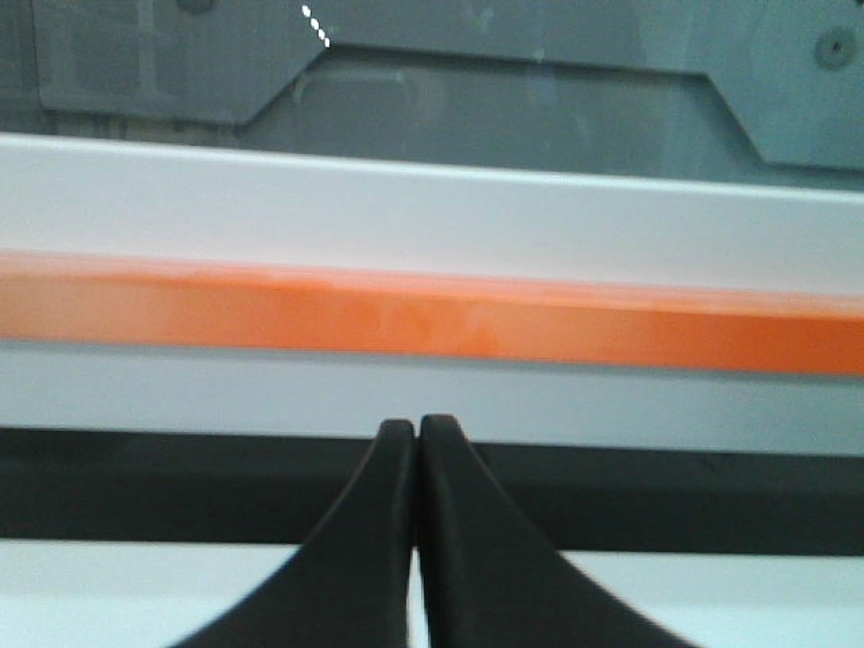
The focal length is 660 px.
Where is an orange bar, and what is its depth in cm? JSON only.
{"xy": [56, 297], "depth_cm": 20.2}
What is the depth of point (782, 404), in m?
0.248
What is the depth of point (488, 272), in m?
0.237
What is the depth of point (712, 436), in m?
0.256
